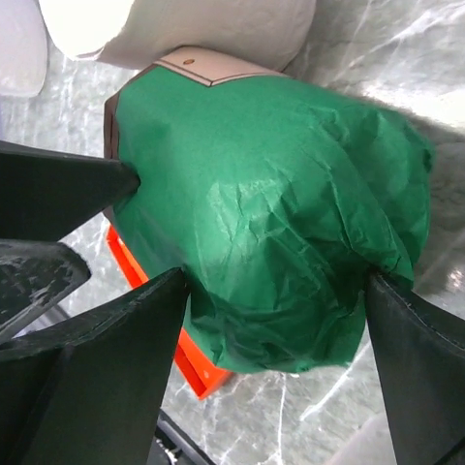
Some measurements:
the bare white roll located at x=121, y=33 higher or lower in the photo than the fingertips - higher
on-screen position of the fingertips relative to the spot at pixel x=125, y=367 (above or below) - above
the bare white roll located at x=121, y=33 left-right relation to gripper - left
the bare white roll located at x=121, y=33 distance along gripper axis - 76 millimetres
